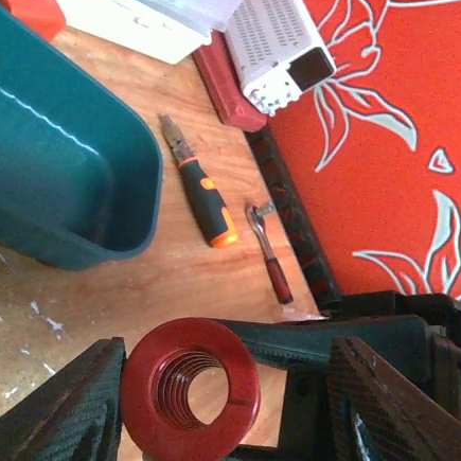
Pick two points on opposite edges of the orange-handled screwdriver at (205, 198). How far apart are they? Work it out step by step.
Actual span: about 17.6 cm
Edge pixels: (172, 121), (225, 246)
Span in pixels = sqrt((225 - 172)^2 + (246 - 121)^2) = 136 px
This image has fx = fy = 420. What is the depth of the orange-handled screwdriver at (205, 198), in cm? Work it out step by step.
Distance from the camera = focal length * actual span / span in pixels = 420 * 17.6 / 136 = 54.4 cm
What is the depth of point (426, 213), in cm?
65.9
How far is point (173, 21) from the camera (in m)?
0.527
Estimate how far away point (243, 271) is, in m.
0.546
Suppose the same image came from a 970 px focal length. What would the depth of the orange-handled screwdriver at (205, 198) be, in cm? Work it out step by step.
Distance from the camera = focal length * actual span / span in pixels = 970 * 17.6 / 136 = 125.5 cm
